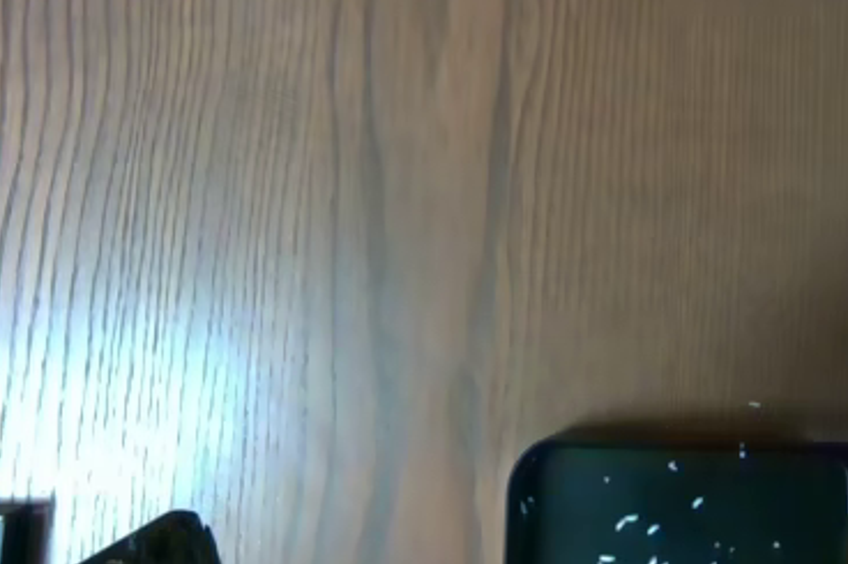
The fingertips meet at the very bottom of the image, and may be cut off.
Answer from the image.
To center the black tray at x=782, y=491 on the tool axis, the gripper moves 12.9 centimeters right and 18.3 centimeters down.
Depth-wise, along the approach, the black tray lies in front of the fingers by 21.8 centimeters.
